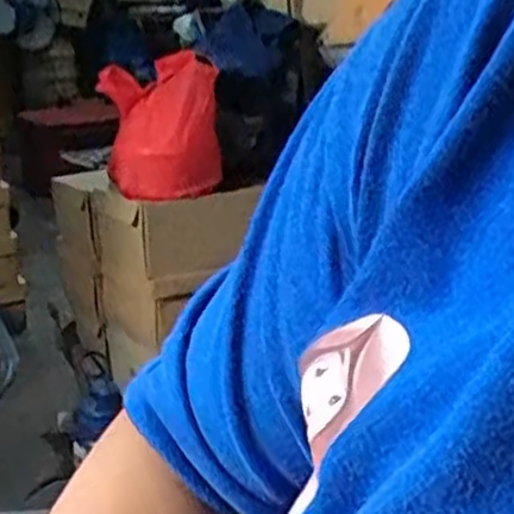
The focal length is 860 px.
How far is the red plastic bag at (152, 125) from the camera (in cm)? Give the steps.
Endpoints: (166, 55), (166, 201)
Real size ≈ 19.8 cm
Size in pixels = 201 - 55 = 146 px
Depth = focal length · real size / size in pixels = 860 · 19.8 / 146 = 116.6 cm
